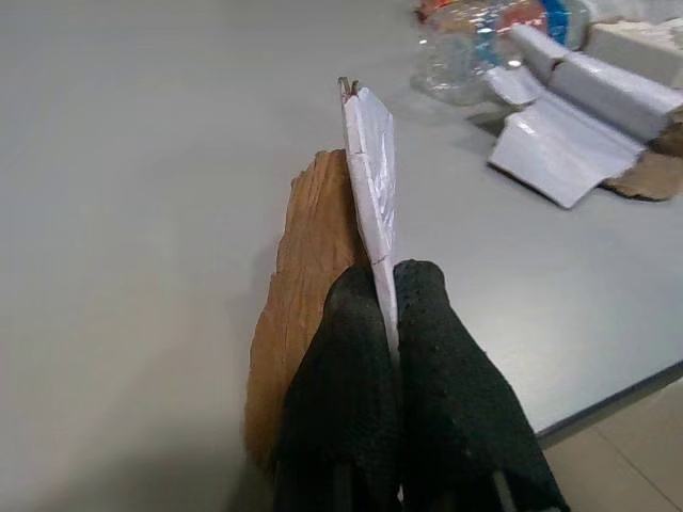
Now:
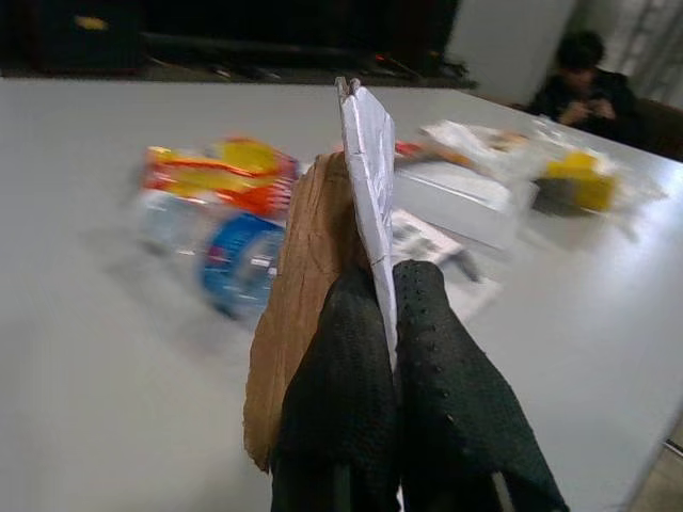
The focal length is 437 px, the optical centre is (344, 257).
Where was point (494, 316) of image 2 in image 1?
out of view
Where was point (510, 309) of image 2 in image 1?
out of view
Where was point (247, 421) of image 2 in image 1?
on the gripper
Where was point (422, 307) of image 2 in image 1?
on the gripper
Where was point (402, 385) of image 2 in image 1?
on the gripper
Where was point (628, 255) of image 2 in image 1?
out of view
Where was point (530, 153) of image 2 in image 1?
out of view
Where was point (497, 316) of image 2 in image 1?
out of view
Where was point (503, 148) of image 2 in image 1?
out of view
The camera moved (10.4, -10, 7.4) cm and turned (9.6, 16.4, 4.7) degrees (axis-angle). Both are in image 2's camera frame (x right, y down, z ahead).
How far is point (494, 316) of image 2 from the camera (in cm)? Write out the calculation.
Match in image 1: out of view, so can't triangulate
Depth ≈ 29.3 cm
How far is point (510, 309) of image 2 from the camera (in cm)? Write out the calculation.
Match in image 1: out of view, so can't triangulate
Depth ≈ 30.3 cm
